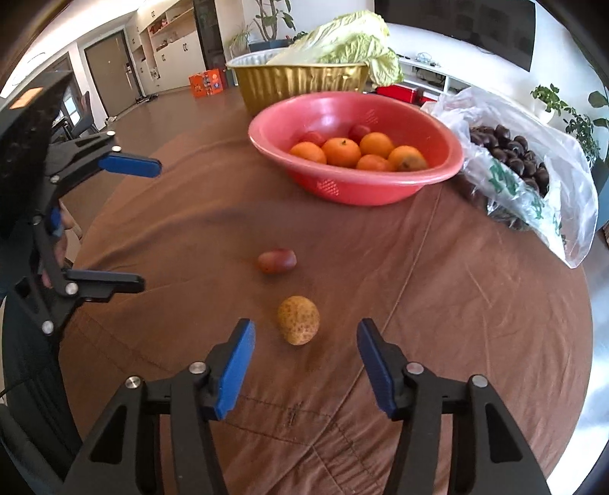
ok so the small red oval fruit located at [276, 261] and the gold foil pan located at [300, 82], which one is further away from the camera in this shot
the gold foil pan
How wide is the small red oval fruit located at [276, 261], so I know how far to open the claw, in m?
approximately 0.017m
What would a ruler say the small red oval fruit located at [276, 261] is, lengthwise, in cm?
approximately 2.7cm
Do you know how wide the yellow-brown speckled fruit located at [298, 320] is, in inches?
approximately 0.9in
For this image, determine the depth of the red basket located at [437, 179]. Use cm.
approximately 12.7cm
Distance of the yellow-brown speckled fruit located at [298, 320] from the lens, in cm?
approximately 12.3cm
